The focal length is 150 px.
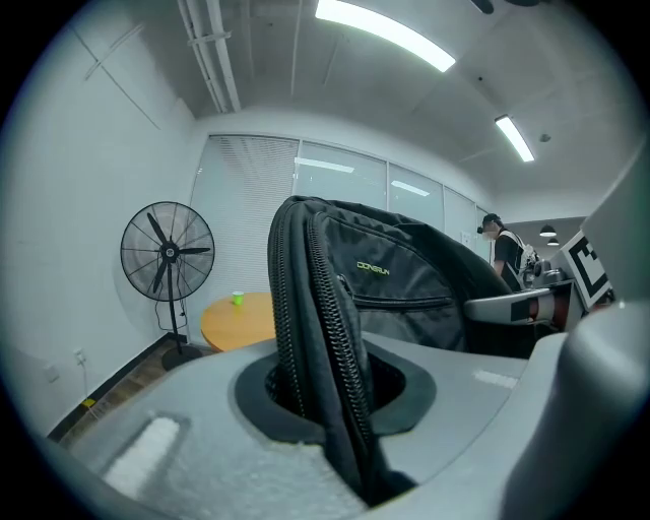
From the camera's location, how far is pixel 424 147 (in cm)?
182.7

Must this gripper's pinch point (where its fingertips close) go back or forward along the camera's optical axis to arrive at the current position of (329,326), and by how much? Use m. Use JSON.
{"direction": "back", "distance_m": 0.036}

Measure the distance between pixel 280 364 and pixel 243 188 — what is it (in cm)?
168.9

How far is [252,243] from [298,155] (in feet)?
3.427

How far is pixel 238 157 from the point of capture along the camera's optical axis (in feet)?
4.287

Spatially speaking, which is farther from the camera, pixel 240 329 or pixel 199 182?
pixel 199 182

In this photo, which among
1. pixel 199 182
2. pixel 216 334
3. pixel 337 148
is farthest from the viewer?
pixel 337 148

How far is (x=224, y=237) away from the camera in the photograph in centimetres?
132.4

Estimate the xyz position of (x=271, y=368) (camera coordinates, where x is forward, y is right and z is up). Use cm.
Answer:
(6.3, -2.7, -5.4)

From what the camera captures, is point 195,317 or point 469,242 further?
point 469,242

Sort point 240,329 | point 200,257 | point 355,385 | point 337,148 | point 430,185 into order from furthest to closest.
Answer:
1. point 430,185
2. point 337,148
3. point 200,257
4. point 240,329
5. point 355,385

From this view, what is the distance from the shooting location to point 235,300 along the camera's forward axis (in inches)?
35.34

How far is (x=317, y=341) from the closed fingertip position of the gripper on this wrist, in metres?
0.044

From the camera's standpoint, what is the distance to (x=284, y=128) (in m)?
1.390

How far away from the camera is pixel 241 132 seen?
126.4 centimetres

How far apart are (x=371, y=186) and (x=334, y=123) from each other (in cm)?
91.6

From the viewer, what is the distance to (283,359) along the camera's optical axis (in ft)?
0.224

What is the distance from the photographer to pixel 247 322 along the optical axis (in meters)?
0.701

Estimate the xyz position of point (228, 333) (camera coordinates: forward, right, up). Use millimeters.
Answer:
(562, -434, -333)

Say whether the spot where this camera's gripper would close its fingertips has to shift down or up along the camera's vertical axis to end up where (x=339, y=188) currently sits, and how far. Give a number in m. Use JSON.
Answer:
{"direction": "up", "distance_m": 0.810}

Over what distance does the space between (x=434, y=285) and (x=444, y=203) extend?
259.1 centimetres

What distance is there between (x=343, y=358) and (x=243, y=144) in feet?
6.533

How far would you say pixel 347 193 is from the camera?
1.608 meters

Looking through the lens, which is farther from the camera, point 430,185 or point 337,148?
point 430,185

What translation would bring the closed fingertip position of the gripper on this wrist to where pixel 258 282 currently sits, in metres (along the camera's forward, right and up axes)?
(1.311, -0.684, -0.195)

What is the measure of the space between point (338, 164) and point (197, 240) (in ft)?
5.264

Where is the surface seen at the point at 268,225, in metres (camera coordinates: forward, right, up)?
(1.427, -0.573, 0.309)
